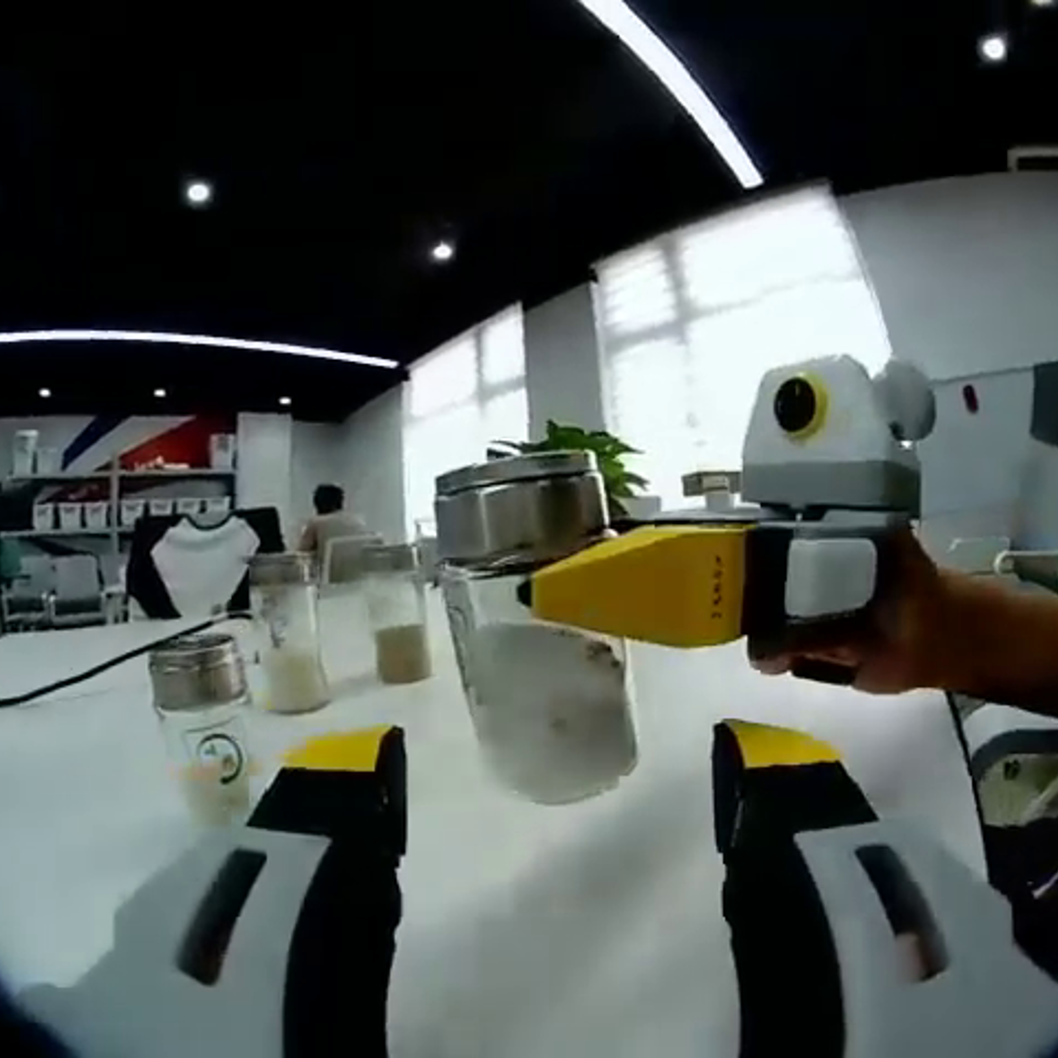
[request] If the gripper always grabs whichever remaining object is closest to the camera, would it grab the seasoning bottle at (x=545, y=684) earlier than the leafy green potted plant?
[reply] yes
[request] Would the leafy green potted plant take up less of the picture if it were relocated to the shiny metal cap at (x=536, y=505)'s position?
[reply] no
